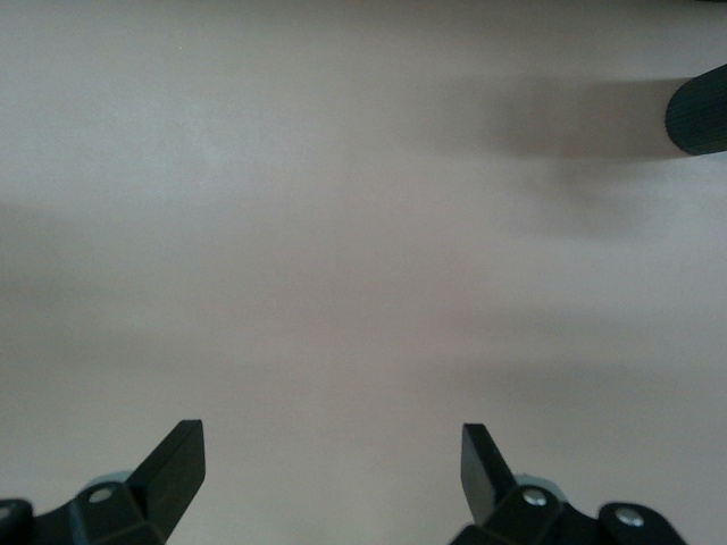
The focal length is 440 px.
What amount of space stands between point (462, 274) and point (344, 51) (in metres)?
0.319

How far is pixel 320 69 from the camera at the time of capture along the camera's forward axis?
547 millimetres

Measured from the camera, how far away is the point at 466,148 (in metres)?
0.557

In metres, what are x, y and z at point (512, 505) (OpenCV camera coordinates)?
(0.034, 0.054, 0.102)

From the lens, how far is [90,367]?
616 mm

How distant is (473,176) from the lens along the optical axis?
0.562m

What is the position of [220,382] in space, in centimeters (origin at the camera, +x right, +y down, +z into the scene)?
(-20.4, 15.1, 61.4)

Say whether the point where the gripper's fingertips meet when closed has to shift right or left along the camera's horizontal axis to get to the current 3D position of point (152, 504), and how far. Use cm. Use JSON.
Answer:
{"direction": "left", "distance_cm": 4.6}

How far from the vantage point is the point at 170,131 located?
1.846 feet

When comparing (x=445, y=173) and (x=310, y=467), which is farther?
(x=310, y=467)

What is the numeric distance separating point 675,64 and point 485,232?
0.305m

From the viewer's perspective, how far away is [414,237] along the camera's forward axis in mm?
576

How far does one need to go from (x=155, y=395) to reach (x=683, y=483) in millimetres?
761

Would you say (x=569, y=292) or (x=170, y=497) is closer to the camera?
(x=170, y=497)

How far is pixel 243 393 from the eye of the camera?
24.25 inches

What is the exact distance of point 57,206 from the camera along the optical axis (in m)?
0.582

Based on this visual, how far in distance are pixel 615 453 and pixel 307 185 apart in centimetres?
56.7

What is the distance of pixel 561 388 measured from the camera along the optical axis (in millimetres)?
603

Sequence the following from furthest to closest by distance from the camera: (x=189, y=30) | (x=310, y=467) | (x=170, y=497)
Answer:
1. (x=310, y=467)
2. (x=189, y=30)
3. (x=170, y=497)

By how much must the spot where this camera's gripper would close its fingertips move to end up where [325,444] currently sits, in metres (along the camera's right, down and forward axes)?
(-0.048, 0.183, 0.461)

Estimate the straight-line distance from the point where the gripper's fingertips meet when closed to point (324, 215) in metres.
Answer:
0.435

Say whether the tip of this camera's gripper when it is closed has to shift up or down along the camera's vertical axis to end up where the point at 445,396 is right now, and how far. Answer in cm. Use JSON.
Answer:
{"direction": "down", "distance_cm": 11.0}

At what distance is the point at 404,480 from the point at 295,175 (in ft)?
1.491

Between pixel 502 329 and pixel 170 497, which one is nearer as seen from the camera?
pixel 170 497

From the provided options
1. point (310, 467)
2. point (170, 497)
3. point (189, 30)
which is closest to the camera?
point (170, 497)

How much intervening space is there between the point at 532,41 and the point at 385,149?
8.69 inches

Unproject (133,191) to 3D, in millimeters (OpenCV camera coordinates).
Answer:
(-307, -110, 576)
